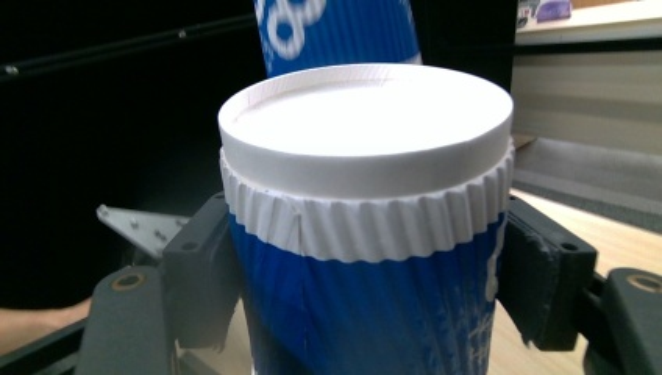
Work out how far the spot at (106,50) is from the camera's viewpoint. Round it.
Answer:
41 inches.
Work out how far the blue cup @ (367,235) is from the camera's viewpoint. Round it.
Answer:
2 inches.
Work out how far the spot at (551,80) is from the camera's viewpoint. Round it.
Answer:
58 inches.
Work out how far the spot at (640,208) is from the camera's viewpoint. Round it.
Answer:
55 inches.
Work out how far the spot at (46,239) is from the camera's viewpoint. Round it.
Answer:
44 inches.
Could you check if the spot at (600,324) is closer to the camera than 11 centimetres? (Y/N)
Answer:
Y.
